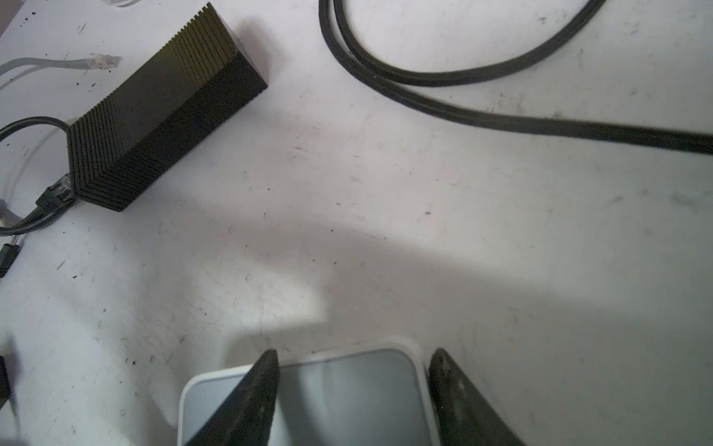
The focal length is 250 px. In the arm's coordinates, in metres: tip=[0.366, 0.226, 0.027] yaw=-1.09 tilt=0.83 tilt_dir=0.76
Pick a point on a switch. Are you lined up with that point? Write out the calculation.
Switch: at (347, 398)
Going straight down, the gripper lands at: (365, 354)
Error right in the image ≈ -0.002 m
Error up in the image ≈ -0.010 m
Image right, in the arm's axes = (cos(yaw), sin(yaw)) = (cos(-1.09), sin(-1.09)) = (0.462, -0.887)
Image up, in the arm's axes = (-sin(yaw), cos(yaw)) = (0.887, 0.462)
Move = error right · image right + error up · image up = -0.002 · (0.462, -0.887) + (-0.010) · (0.887, 0.462) = (-0.010, -0.003) m
New position = tip + move = (0.366, 0.226) + (-0.010, -0.003) = (0.356, 0.223) m
Distance to move = √((-0.010)² + (-0.003)²) = 0.010 m
Lined up (within 0.02 m)? 0.010 < 0.02, so yes
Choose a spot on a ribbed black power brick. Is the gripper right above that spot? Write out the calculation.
Ribbed black power brick: at (162, 112)
Going straight down, the gripper lands at: (365, 354)
Error right in the image ≈ -0.124 m
Error up in the image ≈ 0.129 m
Image right, in the arm's axes = (cos(yaw), sin(yaw)) = (cos(-1.09), sin(-1.09)) = (0.462, -0.887)
Image up, in the arm's axes = (-sin(yaw), cos(yaw)) = (0.887, 0.462)
Move = error right · image right + error up · image up = -0.124 · (0.462, -0.887) + 0.129 · (0.887, 0.462) = (0.057, 0.170) m
New position = tip + move = (0.366, 0.226) + (0.057, 0.170) = (0.423, 0.396) m
Distance to move = √(0.057² + 0.170²) = 0.179 m
Lined up (within 0.02 m)? 0.179 ≥ 0.02, so no
